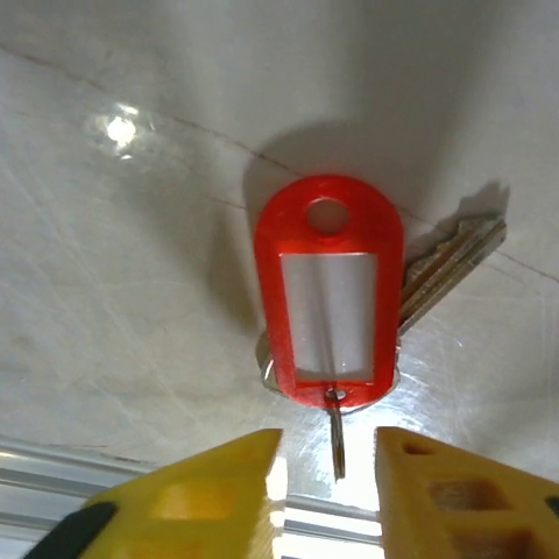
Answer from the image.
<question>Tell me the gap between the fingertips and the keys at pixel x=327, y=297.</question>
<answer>About 0.038 metres</answer>
